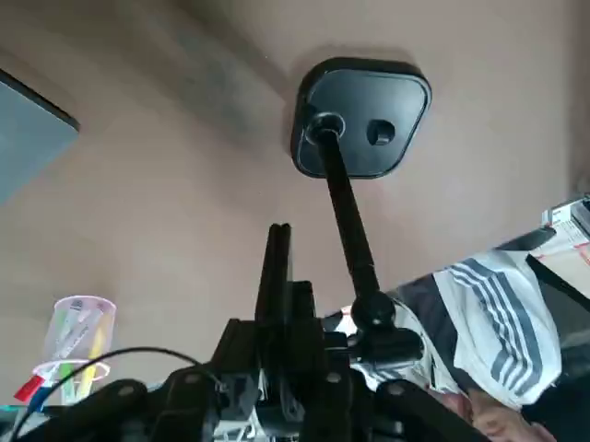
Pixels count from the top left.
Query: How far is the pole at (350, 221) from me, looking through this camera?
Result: 0.259 metres or so.
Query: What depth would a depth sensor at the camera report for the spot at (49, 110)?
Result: Depth: 0.280 metres.
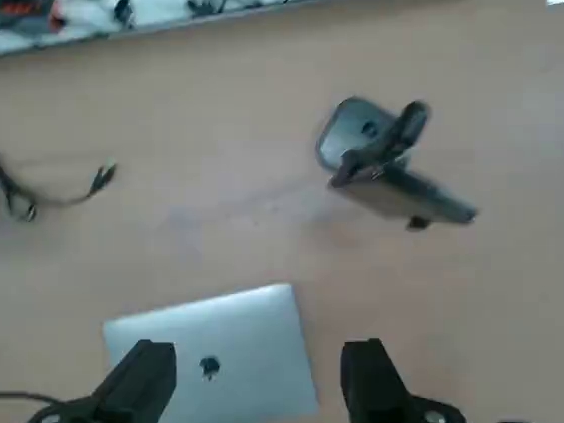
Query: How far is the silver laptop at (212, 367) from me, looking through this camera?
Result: 0.602 metres or so.
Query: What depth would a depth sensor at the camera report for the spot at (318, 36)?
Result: Depth: 0.629 metres.
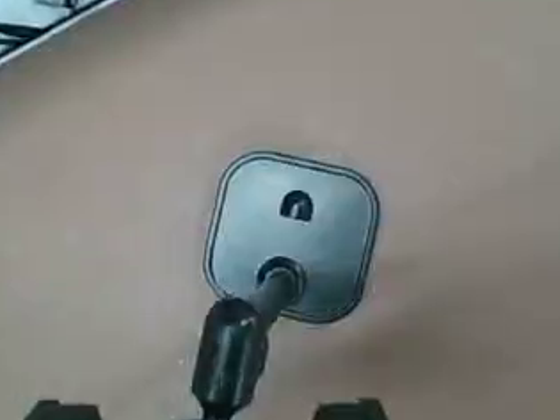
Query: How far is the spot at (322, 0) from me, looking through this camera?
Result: 0.555 metres or so.
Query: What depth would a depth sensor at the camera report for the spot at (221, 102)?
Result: Depth: 0.554 metres.
